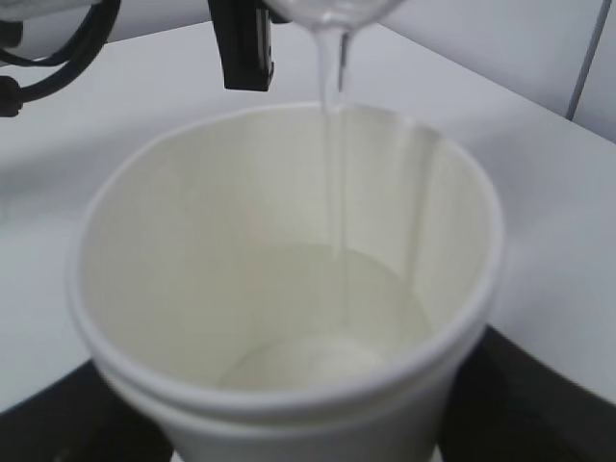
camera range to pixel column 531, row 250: 28.4 cm
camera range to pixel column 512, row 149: 36.9 cm
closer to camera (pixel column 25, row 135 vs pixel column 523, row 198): Pixel column 523, row 198
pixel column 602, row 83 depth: 37.0 cm
